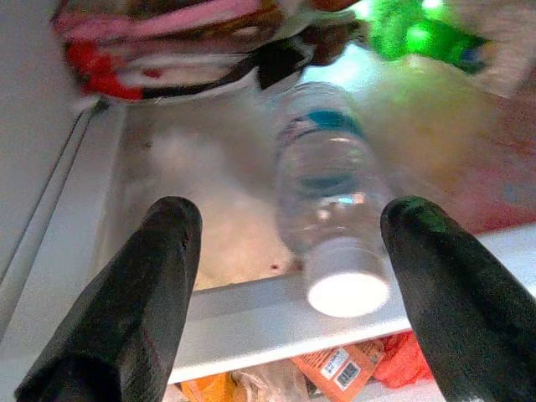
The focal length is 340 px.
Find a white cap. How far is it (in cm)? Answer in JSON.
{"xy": [345, 276], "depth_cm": 10.7}
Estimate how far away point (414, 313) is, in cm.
8.7
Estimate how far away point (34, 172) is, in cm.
19.1
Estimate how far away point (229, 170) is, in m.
0.25
